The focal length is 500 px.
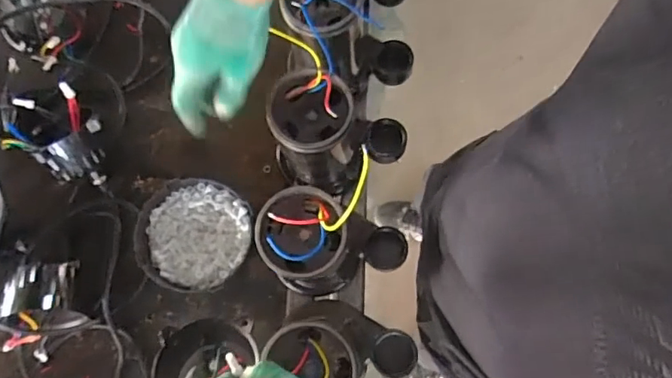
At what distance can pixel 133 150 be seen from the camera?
2.308ft

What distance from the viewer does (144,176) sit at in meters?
0.697

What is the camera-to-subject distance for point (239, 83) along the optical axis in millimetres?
446

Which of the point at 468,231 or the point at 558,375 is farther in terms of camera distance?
the point at 468,231

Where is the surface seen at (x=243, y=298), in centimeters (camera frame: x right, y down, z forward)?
(-12.1, 14.4, 64.9)

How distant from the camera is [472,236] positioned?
41.1cm

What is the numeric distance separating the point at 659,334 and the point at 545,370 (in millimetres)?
94

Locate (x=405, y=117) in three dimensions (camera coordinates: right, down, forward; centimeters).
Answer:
(17.6, -18.2, 125.0)

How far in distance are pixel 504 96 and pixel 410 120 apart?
24.6 centimetres

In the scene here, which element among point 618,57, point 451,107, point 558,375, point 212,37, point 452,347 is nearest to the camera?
point 618,57

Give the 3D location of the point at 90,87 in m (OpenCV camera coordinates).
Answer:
(-0.355, -0.147, 0.718)

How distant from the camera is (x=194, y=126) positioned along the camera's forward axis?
495 mm

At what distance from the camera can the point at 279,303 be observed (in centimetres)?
65.0

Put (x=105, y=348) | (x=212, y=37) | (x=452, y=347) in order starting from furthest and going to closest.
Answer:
(x=105, y=348)
(x=452, y=347)
(x=212, y=37)

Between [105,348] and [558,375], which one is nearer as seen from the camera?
[558,375]

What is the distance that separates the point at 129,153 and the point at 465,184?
19.00 inches

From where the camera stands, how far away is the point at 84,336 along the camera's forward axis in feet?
2.078

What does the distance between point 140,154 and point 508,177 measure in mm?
528

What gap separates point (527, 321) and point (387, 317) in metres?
0.991

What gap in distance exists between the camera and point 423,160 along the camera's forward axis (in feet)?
4.333

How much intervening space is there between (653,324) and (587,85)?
12.8 centimetres

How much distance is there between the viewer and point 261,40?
1.398ft

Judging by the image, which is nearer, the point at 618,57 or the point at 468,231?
the point at 618,57
